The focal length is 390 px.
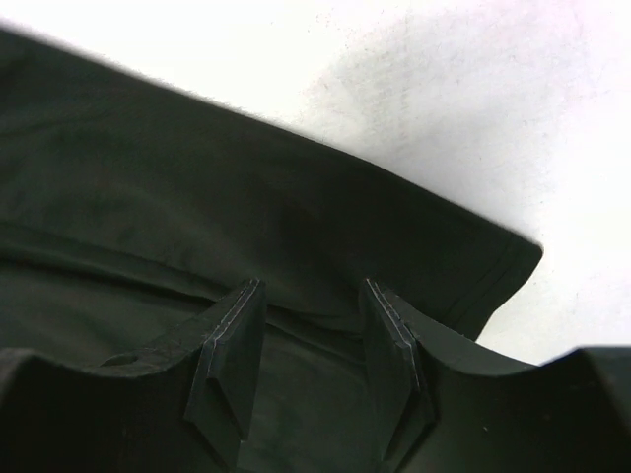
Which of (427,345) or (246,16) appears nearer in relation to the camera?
(427,345)

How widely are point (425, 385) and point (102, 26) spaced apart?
0.182m

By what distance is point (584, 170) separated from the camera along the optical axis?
0.183 m

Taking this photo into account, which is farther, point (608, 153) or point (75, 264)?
point (75, 264)

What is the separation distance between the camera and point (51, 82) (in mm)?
167

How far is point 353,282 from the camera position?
0.209 meters

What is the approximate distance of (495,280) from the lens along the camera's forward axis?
0.202m

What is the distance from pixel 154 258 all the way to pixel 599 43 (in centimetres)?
23.0

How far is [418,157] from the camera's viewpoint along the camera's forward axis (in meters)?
0.180

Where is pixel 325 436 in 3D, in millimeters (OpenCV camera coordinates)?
(8, 128, 246)

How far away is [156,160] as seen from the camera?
18.5 cm

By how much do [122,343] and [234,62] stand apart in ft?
0.533

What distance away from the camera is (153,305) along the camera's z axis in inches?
8.28

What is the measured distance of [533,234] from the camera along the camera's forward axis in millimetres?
194

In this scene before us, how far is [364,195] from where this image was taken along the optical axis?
7.54 inches

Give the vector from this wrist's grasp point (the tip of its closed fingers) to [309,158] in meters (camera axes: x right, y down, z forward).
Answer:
(0.001, -0.055, 0.032)

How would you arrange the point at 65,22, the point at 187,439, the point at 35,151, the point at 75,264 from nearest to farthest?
the point at 187,439 → the point at 65,22 → the point at 35,151 → the point at 75,264

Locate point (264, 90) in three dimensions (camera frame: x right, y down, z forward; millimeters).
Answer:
(-21, -64, 170)

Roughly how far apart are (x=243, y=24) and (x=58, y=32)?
0.254 ft

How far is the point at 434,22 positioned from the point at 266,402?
0.721 feet

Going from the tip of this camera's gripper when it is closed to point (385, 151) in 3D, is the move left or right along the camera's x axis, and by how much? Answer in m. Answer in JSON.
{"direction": "right", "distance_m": 0.036}

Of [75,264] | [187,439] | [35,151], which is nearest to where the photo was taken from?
[187,439]

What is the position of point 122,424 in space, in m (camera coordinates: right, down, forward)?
(-0.024, 0.024, 0.049)

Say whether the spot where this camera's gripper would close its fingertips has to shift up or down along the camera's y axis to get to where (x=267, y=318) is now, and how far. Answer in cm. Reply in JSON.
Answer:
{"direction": "down", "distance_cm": 2.8}

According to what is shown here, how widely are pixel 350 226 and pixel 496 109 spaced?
8.6 cm

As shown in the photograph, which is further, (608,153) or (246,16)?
(608,153)

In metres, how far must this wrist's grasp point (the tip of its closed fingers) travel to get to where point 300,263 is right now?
0.056
